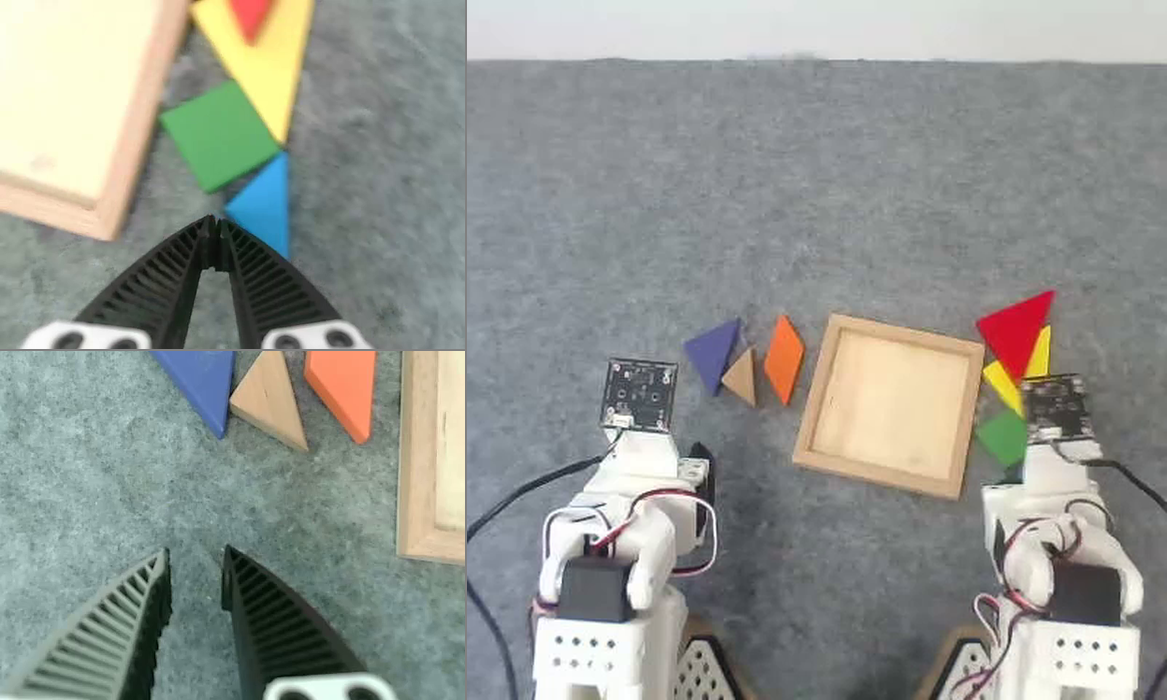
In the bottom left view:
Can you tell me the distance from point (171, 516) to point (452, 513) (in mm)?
102

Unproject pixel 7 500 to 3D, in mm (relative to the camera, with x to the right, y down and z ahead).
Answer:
(-82, -9, 150)

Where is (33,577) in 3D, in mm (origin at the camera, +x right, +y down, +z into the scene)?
(-69, 18, 146)

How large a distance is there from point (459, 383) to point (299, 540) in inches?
3.53

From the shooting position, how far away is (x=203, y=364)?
15.4cm

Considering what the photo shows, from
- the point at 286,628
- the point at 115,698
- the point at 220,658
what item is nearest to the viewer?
the point at 115,698

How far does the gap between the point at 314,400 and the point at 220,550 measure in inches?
2.75

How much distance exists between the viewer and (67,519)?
150 mm

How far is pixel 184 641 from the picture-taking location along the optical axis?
5.73 inches

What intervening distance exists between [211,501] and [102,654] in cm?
7.8

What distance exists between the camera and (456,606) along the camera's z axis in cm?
15.4

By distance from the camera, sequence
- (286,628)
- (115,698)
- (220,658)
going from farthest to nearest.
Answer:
(220,658) → (286,628) → (115,698)

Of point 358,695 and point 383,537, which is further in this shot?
point 383,537

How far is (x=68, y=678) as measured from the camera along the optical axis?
3.17 inches

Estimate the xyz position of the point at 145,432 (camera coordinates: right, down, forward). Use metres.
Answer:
(-0.033, -0.035, 0.158)

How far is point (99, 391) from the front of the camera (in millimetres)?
160

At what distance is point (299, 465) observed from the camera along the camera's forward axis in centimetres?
15.9

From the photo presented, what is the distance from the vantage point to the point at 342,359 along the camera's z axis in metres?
0.156

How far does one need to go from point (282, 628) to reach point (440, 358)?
5.26 inches

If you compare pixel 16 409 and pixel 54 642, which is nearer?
pixel 54 642

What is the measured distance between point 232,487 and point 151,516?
3.2 centimetres

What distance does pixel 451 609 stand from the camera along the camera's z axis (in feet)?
0.504
